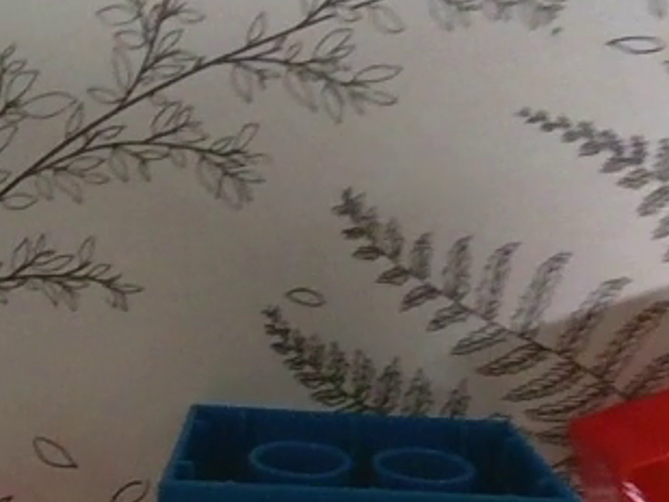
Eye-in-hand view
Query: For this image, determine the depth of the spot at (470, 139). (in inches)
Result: About 4.8 in.
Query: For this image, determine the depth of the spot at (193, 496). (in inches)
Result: About 3.6 in.
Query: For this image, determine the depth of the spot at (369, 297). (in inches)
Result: About 4.8 in.
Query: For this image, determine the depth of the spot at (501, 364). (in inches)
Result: About 4.9 in.
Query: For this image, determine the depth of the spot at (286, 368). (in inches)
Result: About 4.8 in.
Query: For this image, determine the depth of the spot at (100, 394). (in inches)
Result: About 4.8 in.
